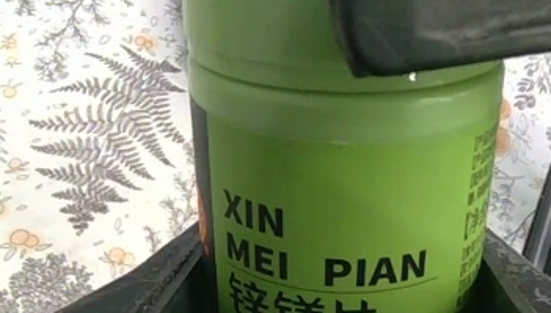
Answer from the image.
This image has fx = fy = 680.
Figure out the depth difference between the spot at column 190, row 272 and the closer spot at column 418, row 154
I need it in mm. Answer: The spot at column 190, row 272 sits 23 mm further back.
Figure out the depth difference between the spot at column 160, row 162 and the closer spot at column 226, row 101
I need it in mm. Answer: The spot at column 160, row 162 sits 406 mm further back.
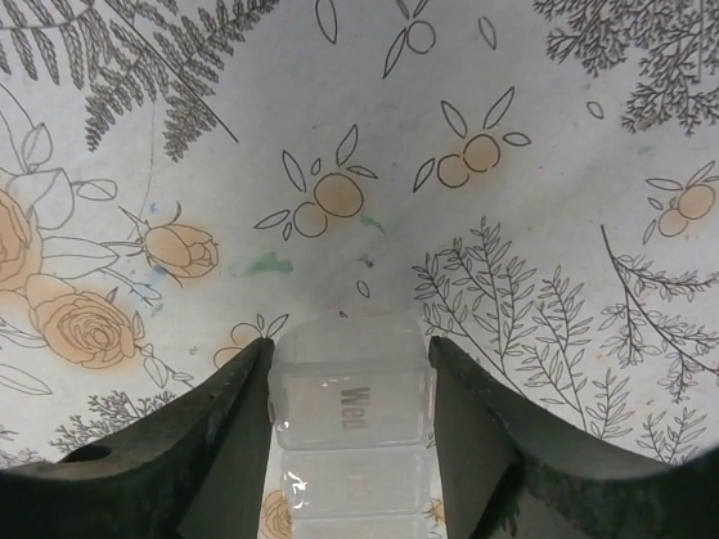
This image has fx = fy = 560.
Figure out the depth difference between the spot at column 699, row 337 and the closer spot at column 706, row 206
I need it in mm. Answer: The spot at column 699, row 337 sits 23 mm further back.
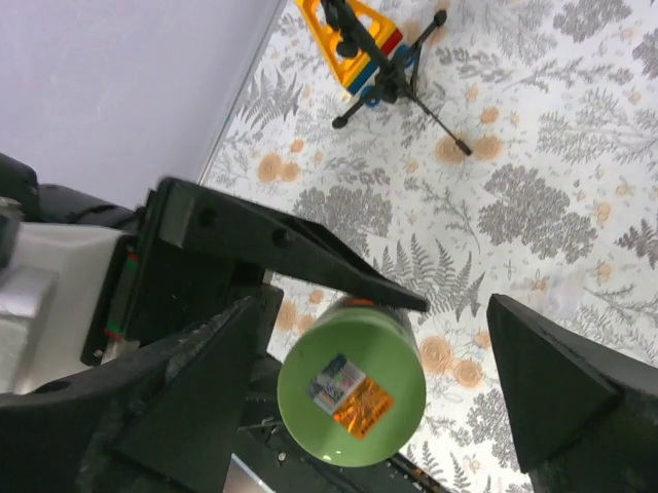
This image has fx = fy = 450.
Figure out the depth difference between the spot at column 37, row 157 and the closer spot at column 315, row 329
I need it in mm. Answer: The spot at column 37, row 157 sits 500 mm further back.
